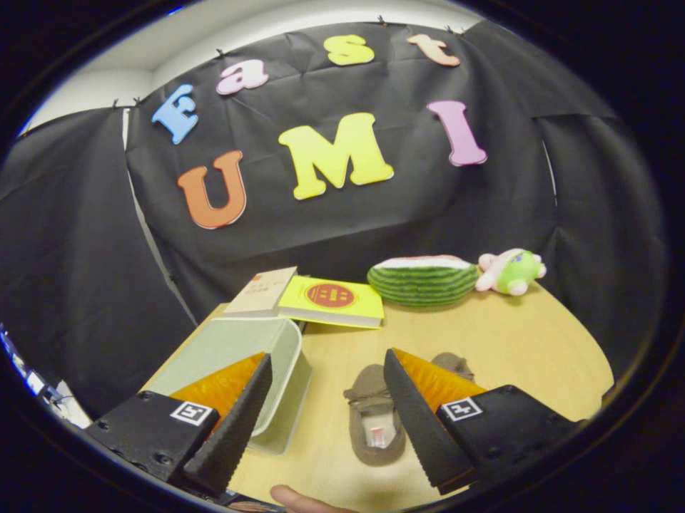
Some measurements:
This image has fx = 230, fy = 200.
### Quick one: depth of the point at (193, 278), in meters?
roughly 0.914 meters

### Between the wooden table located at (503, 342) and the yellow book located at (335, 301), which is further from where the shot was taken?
the yellow book

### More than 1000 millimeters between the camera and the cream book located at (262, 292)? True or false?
false

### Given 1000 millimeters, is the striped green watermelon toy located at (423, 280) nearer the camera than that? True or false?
true

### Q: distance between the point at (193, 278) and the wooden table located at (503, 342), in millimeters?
roughly 1188 millimeters

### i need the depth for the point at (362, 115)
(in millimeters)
roughly 669 millimeters

